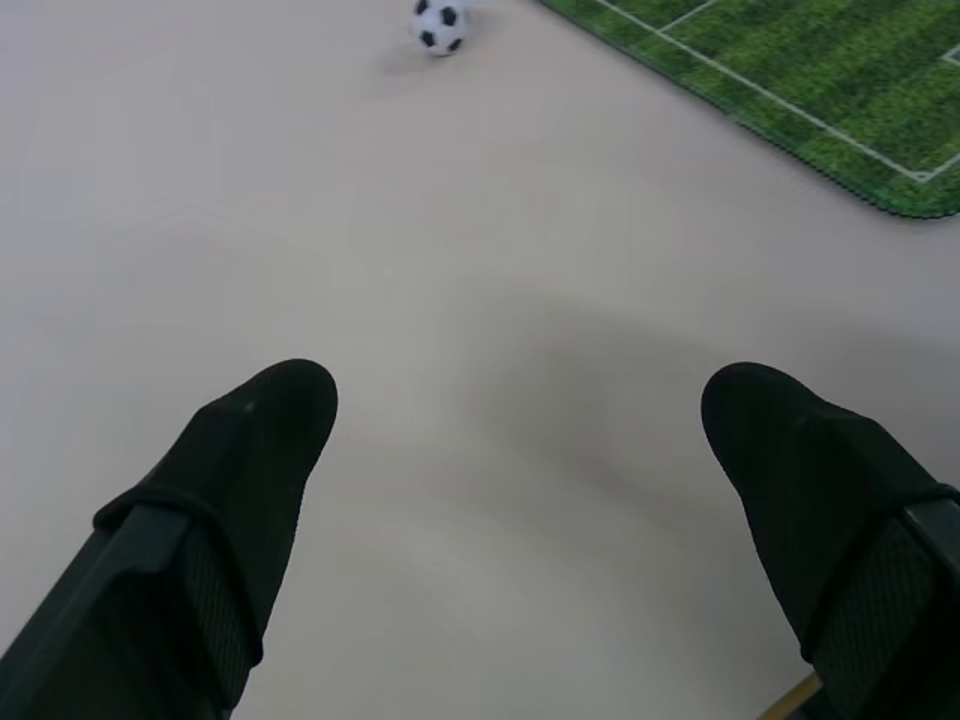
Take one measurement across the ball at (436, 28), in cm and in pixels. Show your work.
True size: about 2.5 cm
Endpoints: (410, 28), (468, 28)
Size in pixels = 468 - 410 = 58 px
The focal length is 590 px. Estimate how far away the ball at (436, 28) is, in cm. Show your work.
Depth = focal length * true size / size in pixels = 590 * 2.5 / 58 = 25.4 cm
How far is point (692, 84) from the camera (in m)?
0.204
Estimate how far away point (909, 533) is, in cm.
6.0
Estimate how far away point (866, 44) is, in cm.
19.6
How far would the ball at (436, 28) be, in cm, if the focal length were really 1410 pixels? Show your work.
Depth = focal length * true size / size in pixels = 1410 * 2.5 / 58 = 60.8 cm
